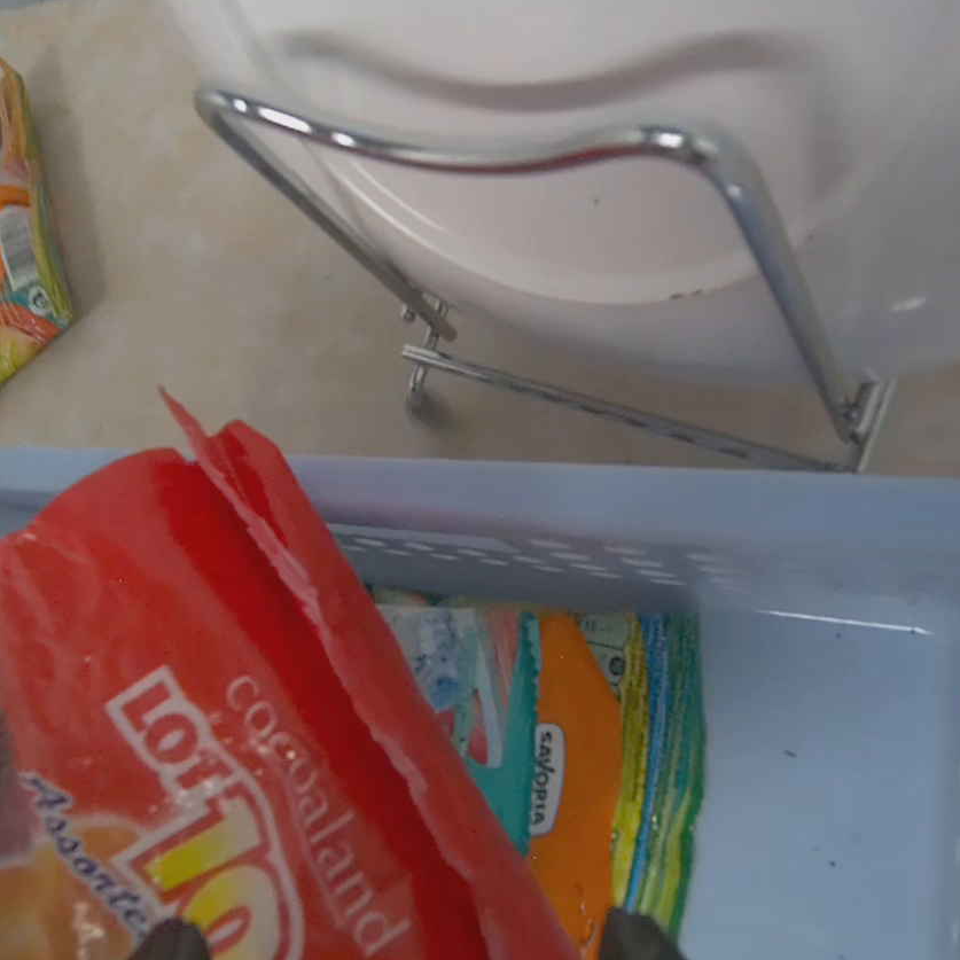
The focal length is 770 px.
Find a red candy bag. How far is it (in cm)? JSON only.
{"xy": [241, 770], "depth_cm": 11.6}
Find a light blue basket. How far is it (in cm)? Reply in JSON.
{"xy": [906, 931], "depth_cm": 16.5}
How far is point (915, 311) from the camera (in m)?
0.103
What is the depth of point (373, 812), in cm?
11.1
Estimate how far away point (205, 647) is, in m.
0.121
